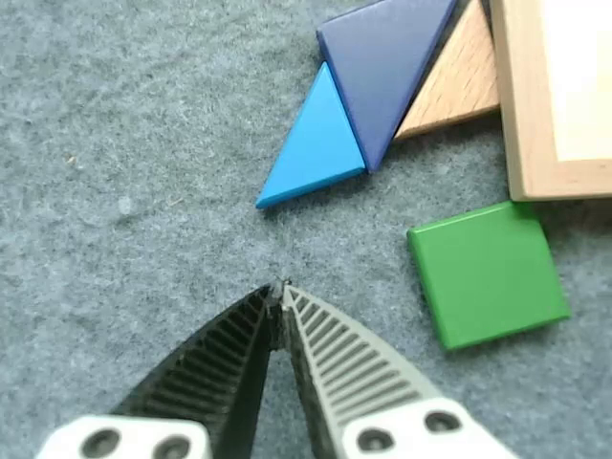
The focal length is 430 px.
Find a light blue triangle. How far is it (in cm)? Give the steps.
Location: (316, 144)
Edge pixels: (288, 133), (363, 170)
Size in the image = √((363 - 288)² + (170 - 133)²) = 84 px
Physical size ≈ 2.4 cm
Depth = focal length · physical size / size in the image = 430 · 2.4 / 84 = 12.3 cm
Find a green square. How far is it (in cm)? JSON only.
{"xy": [488, 272], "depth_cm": 11.8}
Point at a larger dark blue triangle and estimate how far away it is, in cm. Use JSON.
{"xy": [392, 56], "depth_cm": 12.4}
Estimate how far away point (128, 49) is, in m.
0.143
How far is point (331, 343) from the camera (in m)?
0.099
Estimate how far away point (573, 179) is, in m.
0.119
